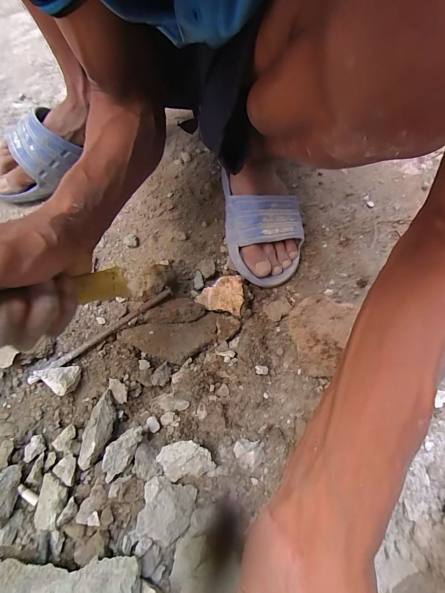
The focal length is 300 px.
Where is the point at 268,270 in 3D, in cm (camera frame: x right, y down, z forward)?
(6.6, -3.7, 43.7)

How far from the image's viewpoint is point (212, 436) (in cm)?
32.8

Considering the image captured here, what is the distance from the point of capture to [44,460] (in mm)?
319

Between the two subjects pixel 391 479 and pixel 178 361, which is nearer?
pixel 391 479

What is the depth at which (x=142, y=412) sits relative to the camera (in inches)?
13.36

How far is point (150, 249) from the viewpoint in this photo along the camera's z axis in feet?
1.497

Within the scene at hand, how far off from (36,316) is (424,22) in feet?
0.798

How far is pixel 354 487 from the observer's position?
0.157 metres

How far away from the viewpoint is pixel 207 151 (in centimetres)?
55.9

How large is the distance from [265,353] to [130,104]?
32.8 centimetres

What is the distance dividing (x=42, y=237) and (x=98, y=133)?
0.559ft

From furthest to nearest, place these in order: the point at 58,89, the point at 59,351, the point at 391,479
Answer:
the point at 58,89 → the point at 59,351 → the point at 391,479

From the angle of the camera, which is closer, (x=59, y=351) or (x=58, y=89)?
(x=59, y=351)

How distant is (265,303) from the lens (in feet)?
1.372

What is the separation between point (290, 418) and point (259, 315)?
135 millimetres

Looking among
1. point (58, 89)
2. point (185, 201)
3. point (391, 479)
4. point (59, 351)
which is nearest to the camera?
point (391, 479)

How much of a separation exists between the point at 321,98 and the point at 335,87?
0.071ft

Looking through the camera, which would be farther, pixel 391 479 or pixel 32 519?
pixel 32 519

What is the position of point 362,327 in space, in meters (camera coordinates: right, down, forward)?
(0.102, 0.022, 0.220)

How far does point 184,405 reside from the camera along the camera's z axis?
341 mm

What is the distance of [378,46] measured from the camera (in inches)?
4.37

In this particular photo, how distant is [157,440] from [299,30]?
0.360 m

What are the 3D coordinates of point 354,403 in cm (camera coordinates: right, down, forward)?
(8.1, 6.6, 18.5)
